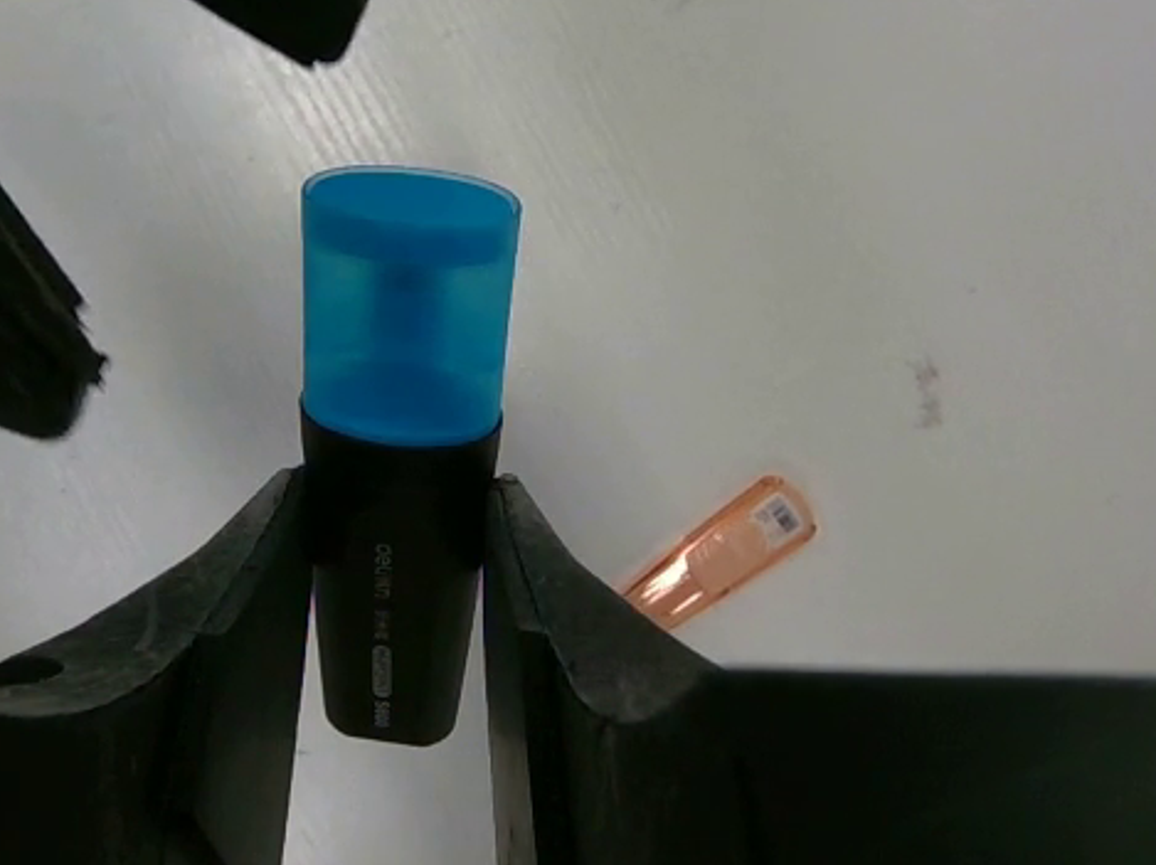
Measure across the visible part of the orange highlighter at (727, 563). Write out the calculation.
Real span ≈ 2.7 cm
Edges: (699, 526), (744, 585)
Span in pixels = √((744 - 699)² + (585 - 526)²) = 74 px
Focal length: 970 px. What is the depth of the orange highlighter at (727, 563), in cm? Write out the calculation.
Distance from the camera = focal length · real span / span in pixels = 970 · 2.7 / 74 = 35.4 cm
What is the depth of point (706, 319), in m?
0.367
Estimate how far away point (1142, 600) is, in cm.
36.0
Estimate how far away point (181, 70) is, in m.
0.374
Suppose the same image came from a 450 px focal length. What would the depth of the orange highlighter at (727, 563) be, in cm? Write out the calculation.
Distance from the camera = focal length · real span / span in pixels = 450 · 2.7 / 74 = 16.4 cm
